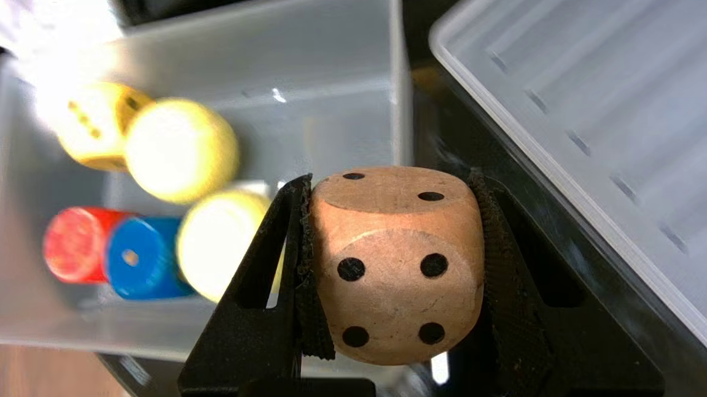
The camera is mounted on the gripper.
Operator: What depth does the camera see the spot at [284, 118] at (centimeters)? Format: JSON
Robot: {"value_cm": 27.1}
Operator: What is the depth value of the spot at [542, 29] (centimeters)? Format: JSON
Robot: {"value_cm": 21.8}
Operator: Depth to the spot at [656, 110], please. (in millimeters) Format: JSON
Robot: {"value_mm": 196}
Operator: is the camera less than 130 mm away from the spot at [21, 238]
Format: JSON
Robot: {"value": false}
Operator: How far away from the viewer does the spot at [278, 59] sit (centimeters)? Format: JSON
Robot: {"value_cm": 24.5}
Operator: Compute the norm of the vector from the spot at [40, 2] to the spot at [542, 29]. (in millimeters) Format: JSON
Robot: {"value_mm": 340}
